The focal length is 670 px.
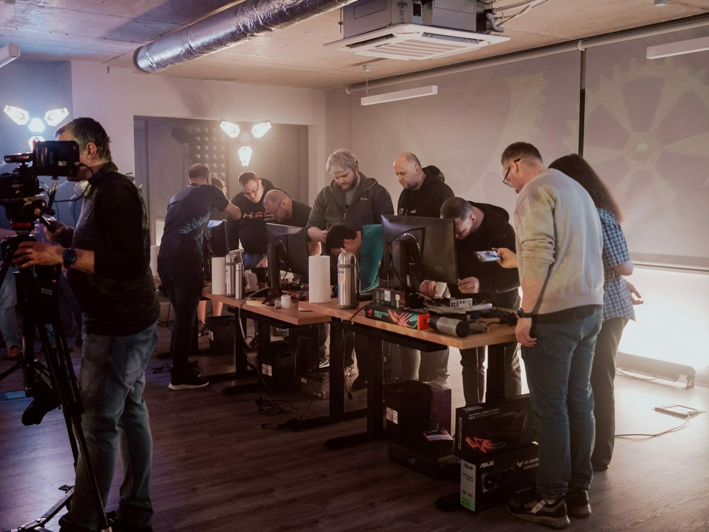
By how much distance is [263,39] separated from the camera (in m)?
5.56

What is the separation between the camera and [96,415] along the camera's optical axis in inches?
94.9

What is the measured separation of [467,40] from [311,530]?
317 cm

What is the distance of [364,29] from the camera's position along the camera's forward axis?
427 cm

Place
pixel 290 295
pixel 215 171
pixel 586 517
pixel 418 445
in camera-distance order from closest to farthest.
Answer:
pixel 586 517 < pixel 418 445 < pixel 290 295 < pixel 215 171

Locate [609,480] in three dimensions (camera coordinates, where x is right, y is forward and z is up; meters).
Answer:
(1.24, 3.28, -1.04)

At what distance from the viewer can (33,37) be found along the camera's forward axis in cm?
553

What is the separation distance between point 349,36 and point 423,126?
3.19 meters

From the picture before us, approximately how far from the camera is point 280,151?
8.69 meters

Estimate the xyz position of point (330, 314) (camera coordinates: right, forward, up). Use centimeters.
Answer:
(-13, 370, -26)

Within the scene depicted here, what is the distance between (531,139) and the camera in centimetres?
626

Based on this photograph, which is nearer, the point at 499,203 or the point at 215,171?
the point at 499,203

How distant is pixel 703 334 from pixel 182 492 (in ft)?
13.1

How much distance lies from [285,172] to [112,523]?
6422 millimetres

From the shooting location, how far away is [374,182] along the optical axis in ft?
15.8

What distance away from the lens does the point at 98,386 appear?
7.90 ft

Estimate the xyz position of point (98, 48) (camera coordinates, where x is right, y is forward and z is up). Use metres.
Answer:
(-2.30, 6.01, 1.95)

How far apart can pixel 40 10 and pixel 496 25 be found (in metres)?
3.16

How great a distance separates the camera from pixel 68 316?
6.67 meters

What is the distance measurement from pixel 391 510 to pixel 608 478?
1.13 metres

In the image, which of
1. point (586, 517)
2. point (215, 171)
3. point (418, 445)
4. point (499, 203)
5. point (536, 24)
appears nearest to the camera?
point (586, 517)

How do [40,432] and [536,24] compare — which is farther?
[536,24]

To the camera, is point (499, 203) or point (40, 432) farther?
point (499, 203)
